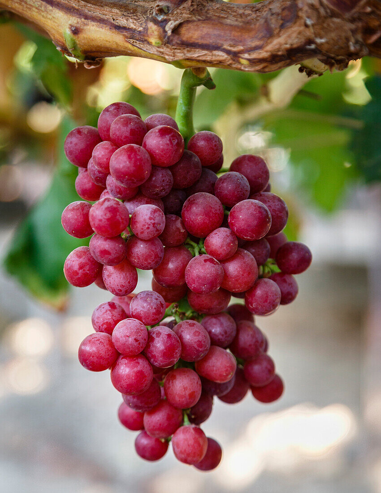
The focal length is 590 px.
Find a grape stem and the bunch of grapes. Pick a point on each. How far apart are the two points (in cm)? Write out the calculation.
Grape stem: at (189, 98), depth ≈ 30.0 cm
Bunch of grapes: at (188, 275), depth ≈ 28.2 cm
Difference in the image plane ≈ 8.9 cm
Depth difference = 30.0 - 28.2 = 1.8 cm
Straight-line distance = √(difference in the image plane² + depth difference²) = √(8.9² + 1.8²) = 9.1 cm
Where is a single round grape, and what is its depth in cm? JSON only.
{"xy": [202, 214], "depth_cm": 28.1}
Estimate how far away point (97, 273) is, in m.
0.293
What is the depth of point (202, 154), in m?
0.297
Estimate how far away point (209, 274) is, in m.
0.277
